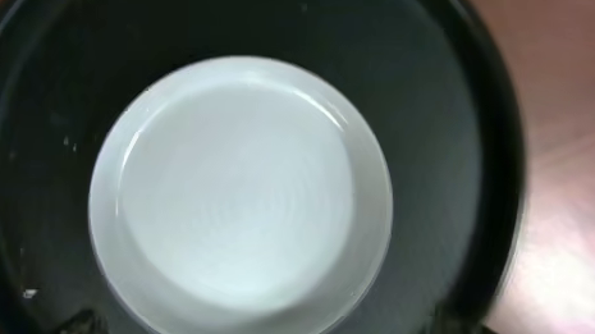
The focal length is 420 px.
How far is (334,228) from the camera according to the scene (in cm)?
28.3

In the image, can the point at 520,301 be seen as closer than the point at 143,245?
No

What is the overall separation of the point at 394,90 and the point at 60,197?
23.0 centimetres

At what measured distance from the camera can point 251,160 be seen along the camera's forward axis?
27.2 cm

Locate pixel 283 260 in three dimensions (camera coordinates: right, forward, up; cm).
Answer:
(-1.0, 27.6, -6.2)

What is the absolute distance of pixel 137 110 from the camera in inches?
10.16

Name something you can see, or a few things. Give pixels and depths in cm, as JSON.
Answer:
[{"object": "round black tray", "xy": [438, 101], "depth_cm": 28.8}]

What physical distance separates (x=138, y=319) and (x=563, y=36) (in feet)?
1.150

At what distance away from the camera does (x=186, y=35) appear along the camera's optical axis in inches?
10.44

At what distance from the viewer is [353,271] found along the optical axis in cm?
28.6

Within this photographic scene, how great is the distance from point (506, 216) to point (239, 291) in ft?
0.611

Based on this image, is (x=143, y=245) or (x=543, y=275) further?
(x=543, y=275)

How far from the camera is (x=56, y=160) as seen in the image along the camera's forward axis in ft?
0.842

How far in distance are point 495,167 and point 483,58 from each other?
0.239ft

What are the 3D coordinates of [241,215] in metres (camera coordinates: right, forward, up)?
(-0.037, 0.271, -0.032)

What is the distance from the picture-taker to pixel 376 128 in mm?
284

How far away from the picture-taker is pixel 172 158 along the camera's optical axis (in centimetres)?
26.2
